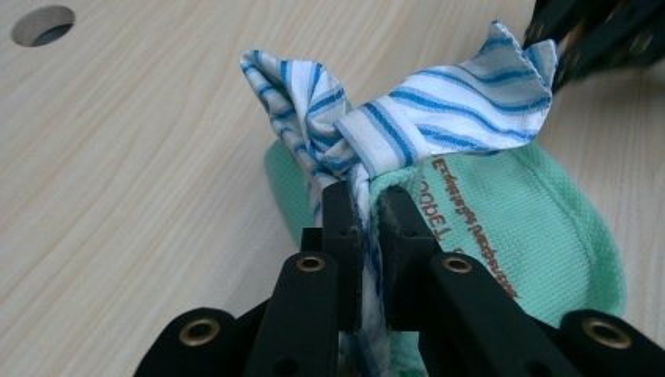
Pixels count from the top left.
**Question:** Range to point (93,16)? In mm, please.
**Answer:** around 279 mm

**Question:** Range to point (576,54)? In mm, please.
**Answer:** around 149 mm

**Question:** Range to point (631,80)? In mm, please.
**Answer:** around 234 mm

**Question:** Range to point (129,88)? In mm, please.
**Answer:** around 244 mm

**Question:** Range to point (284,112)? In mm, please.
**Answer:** around 130 mm

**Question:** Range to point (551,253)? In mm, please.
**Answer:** around 184 mm

